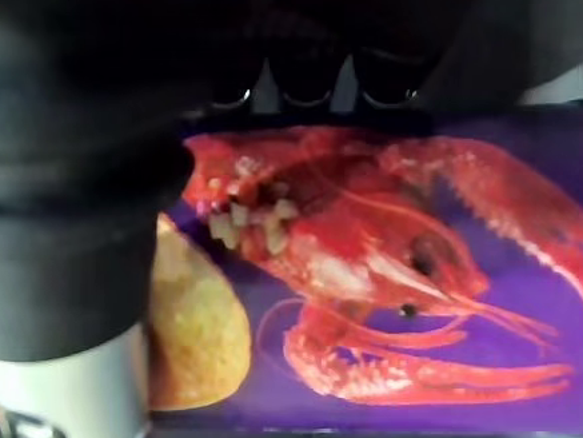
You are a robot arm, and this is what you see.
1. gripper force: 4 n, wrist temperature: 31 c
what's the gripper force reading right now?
4 n
2. Tell me if the spot at pixel (548, 30) is beyond 20 cm from the camera. Answer yes or no.
No.
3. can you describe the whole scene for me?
a picture of a red clawed shellfish on a purple background fills most of the view, with a yellowish rounded shape beside it. dark, blurry parts cover the top and left side, and there's something whitish at the bottom left.
4. Checking: how far is the spot at pixel (374, 357) from the spot seen at (452, 226)? Use centimetres.
2.9 cm.
5. Compute the depth of the spot at pixel (350, 411) in camera coordinates. Use centimetres.
8.2 cm.
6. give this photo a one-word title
crustacean
7. Distance of the spot seen at (452, 226) from the lens? Use centimetres.
8.0 cm.
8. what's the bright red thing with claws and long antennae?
it looks like a picture of a lobster or crayfish.
